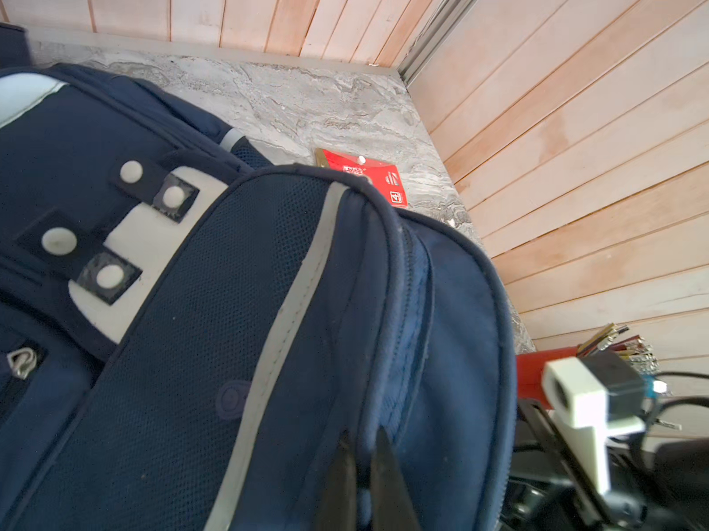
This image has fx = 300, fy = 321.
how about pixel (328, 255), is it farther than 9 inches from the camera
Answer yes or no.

no

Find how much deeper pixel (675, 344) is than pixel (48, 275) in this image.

13.6 inches

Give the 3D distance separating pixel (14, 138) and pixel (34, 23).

9.5 inches

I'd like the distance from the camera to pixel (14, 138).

7.5 inches

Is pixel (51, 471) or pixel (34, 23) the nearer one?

pixel (51, 471)

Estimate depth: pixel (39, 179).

7.3 inches

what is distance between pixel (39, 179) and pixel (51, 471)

6.1 inches

